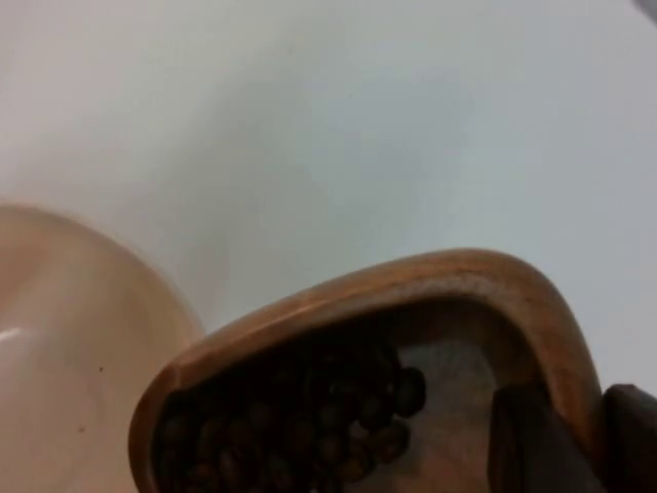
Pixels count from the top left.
Is it the case that pixel (x=573, y=102) lies farther from the camera than pixel (x=299, y=139)?
A) No
B) Yes
=> B
How far into the scene is pixel (x=179, y=390), counting from the camera?
A) 0.127 m
B) 0.037 m
C) 0.235 m
D) 0.069 m
=> A
Depth reading at pixel (x=33, y=36)?
A) 0.345 m
B) 0.747 m
=> A
